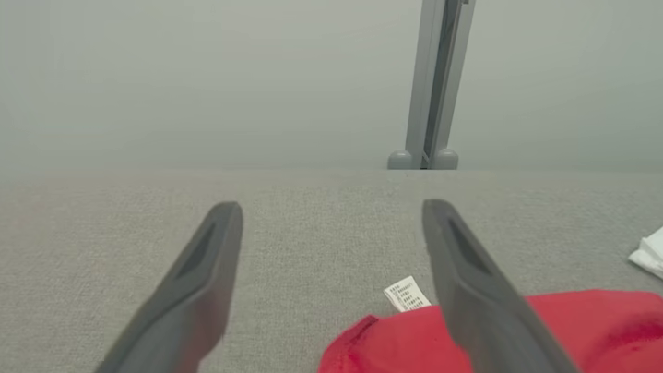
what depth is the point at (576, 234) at 35.4 centimeters
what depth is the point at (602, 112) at 70.0 centimeters
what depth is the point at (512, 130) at 72.4 centimeters
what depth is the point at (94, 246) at 34.1 centimeters
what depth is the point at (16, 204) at 39.7 centimeters
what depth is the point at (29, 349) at 25.9 centimeters
